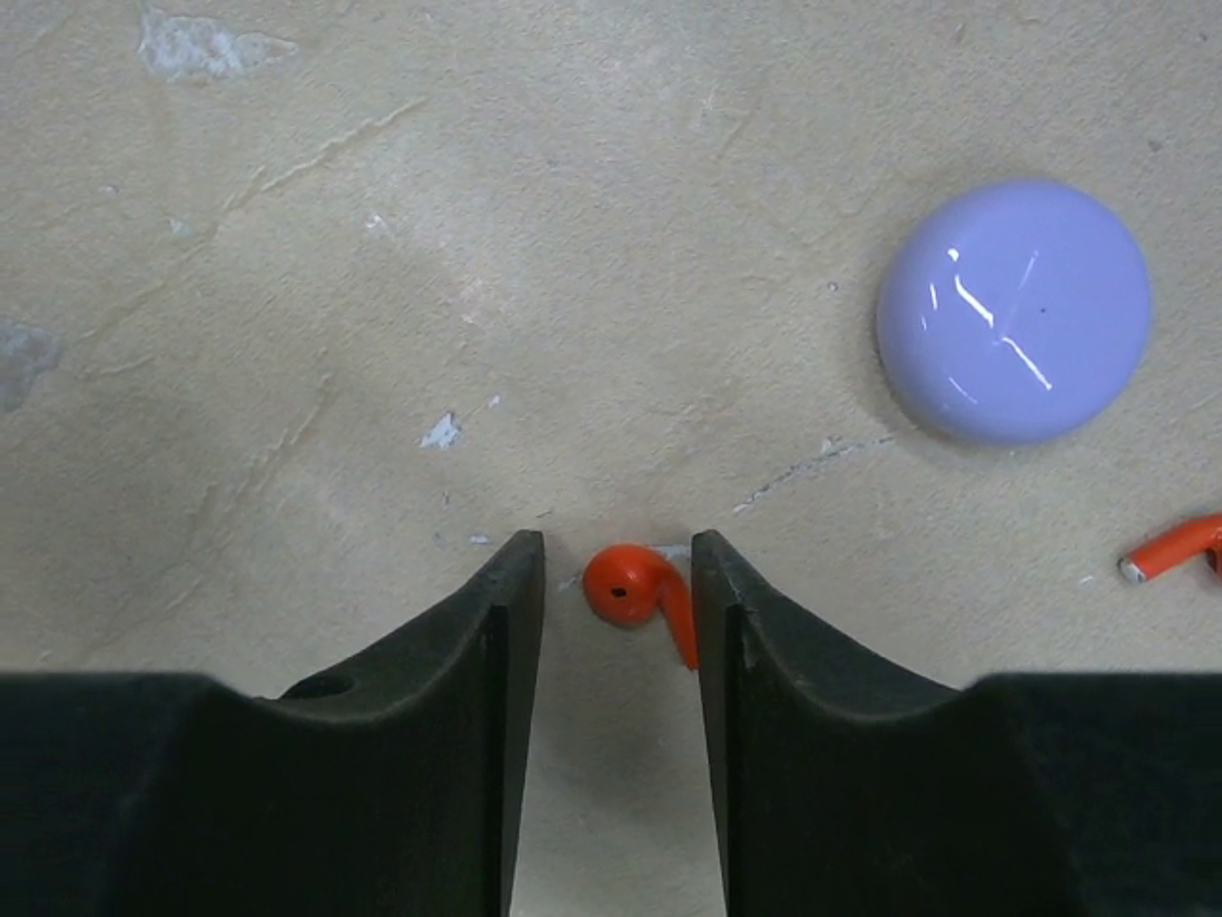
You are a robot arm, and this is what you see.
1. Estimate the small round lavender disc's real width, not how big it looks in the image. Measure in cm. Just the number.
4.9
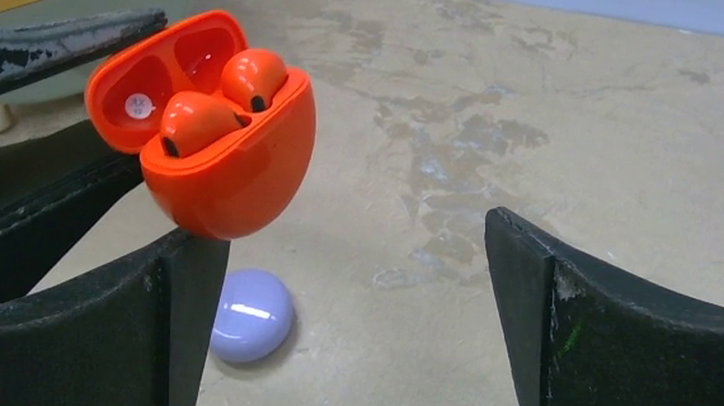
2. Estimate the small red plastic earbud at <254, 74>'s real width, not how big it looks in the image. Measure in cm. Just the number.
1.4
